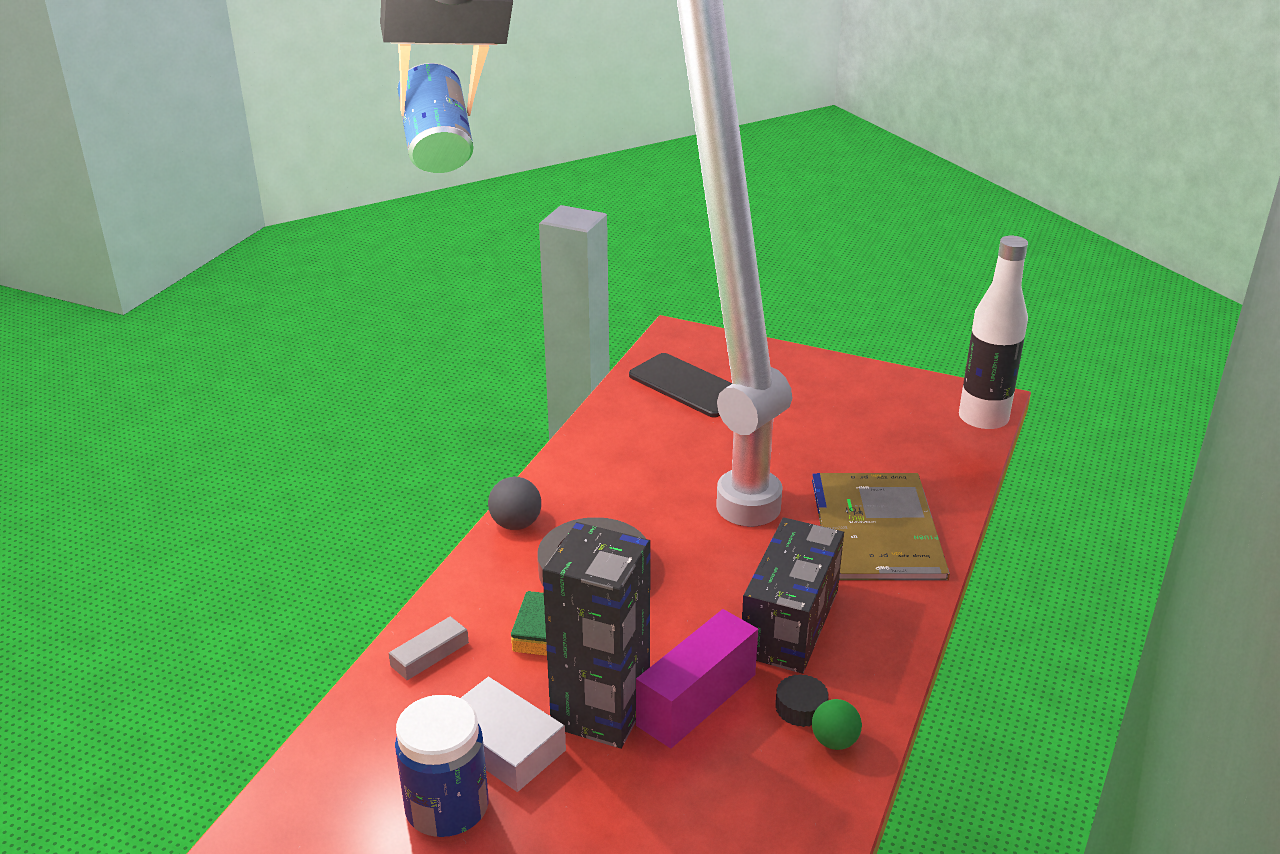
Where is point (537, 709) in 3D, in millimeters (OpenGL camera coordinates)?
(-89, -245, -1121)

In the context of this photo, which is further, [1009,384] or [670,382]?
[670,382]

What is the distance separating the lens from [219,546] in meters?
2.74

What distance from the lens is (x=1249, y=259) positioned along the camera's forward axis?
140.66 inches

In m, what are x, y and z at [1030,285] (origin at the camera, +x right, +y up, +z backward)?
(1.126, 0.408, -3.733)

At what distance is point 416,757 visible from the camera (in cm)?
99.7

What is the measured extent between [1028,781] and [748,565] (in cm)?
112.8

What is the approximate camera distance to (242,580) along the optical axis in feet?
8.67

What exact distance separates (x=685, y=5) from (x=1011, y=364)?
1.973 feet

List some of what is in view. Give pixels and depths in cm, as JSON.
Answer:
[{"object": "phone", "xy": [681, 382], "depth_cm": 161.8}]

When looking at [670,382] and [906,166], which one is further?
[906,166]

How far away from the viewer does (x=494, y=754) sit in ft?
3.55

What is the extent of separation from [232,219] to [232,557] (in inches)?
61.17

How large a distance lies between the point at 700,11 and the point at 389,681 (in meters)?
0.67

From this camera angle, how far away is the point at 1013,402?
159.4 centimetres

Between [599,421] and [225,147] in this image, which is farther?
[225,147]

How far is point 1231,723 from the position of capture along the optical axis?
0.79 m

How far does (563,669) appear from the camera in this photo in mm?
1099
